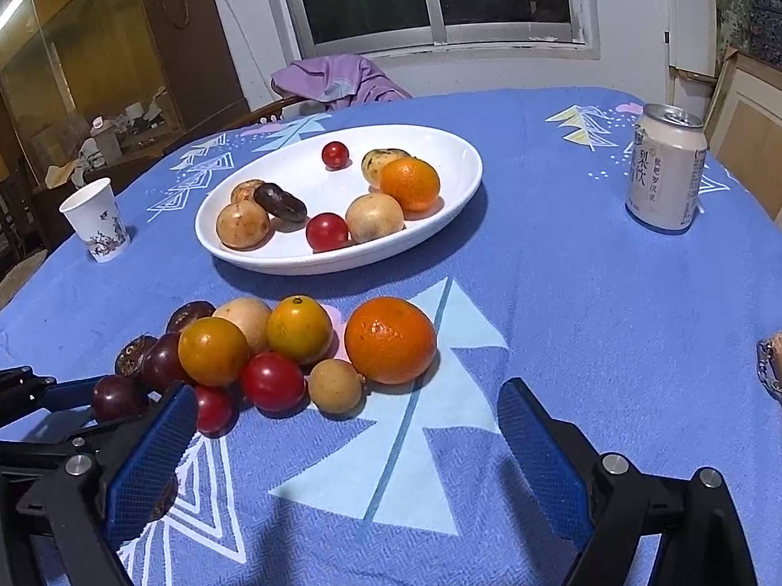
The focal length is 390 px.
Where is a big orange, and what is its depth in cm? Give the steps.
Position in the image: (390, 342)
Edges: (344, 340), (436, 340)
Apparent size = 436 - 344 = 92 px
Real size ≈ 4.5 cm
Distance from the camera = focal length × real size / apparent size = 390 × 4.5 / 92 = 19.1 cm
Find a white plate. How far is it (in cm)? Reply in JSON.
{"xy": [296, 166], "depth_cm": 42.6}
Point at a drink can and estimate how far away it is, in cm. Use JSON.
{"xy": [670, 146], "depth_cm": 19.3}
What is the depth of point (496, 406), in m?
0.17
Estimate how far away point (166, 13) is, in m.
0.97
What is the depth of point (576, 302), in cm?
20.8
